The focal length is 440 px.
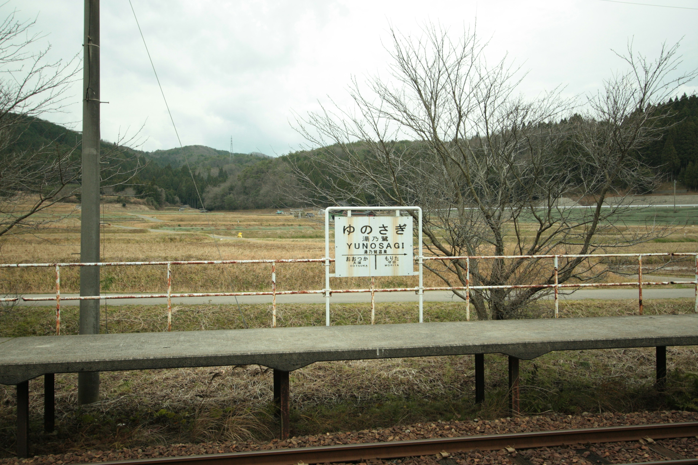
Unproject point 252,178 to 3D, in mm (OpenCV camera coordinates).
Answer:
(-4782, -2671, 21938)

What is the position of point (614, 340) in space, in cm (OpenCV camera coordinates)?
(344, 139, 574)

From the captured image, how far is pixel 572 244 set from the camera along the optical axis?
1323 cm

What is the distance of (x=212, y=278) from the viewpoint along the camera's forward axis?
1661 centimetres

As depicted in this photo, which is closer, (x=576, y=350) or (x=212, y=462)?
(x=212, y=462)

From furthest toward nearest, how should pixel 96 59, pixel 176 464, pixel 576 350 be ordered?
pixel 576 350 → pixel 96 59 → pixel 176 464

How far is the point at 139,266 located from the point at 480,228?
15.4 meters

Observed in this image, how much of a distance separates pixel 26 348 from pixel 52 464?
5.13 ft

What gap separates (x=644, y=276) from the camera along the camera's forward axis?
73.8 ft

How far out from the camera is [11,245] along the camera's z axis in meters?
29.0

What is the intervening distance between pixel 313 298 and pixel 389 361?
6.21m

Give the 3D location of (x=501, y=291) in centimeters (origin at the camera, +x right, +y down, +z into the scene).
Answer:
(326, 126, 952)

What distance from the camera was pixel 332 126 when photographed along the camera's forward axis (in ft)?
31.5

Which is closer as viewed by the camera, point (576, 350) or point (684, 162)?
point (576, 350)

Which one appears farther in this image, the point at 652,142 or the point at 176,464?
the point at 652,142

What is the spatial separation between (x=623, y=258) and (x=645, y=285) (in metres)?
3.27

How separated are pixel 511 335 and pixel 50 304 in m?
13.5

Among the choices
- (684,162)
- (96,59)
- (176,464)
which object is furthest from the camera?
(684,162)

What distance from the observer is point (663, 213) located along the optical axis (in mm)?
21281

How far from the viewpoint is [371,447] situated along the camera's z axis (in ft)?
16.1

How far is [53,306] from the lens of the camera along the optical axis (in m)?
13.0

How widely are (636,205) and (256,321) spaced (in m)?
9.65

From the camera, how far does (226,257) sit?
2386 centimetres
